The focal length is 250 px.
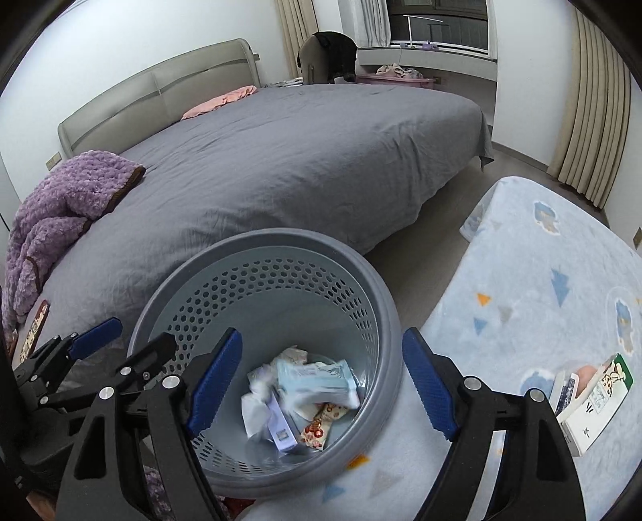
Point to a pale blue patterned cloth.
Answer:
(542, 281)

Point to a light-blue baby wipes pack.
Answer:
(313,381)

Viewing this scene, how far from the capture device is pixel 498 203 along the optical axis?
283mm

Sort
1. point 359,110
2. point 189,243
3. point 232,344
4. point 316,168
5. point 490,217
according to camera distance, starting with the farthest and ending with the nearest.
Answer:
point 359,110 > point 316,168 > point 189,243 > point 490,217 > point 232,344

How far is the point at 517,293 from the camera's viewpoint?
19.0 centimetres

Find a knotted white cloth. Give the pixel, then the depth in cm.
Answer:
(255,413), 32.8 cm

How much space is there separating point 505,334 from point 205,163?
0.583 metres

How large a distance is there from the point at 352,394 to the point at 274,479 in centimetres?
22.8

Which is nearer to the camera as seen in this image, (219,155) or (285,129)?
(219,155)

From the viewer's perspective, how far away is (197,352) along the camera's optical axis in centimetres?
28.8

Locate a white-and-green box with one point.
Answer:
(598, 405)

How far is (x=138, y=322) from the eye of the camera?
211 millimetres

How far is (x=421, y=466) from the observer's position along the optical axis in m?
0.119

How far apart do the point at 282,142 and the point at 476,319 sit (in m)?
0.466

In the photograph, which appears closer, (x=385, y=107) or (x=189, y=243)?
(x=189, y=243)

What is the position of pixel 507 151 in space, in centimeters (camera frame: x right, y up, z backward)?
(143.7, 95.1, -133.4)

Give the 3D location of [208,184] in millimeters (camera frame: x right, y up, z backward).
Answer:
(-195, 153, -372)

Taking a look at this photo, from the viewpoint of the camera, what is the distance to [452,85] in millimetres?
1633

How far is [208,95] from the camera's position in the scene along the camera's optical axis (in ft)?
5.040

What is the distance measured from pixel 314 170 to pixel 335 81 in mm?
1777

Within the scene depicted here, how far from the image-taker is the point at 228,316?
0.326m
